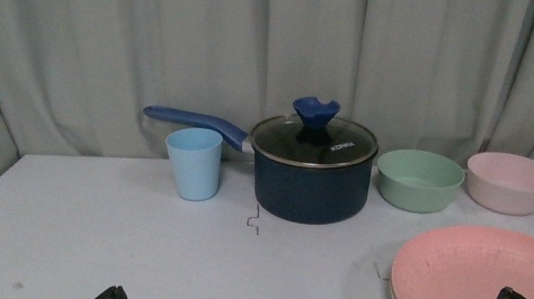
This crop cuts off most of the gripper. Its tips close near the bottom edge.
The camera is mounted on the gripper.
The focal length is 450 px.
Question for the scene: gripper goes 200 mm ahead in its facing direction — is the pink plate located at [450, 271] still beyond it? Yes.
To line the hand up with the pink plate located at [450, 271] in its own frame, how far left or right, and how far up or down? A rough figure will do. Go 8 in right and 10 in down.
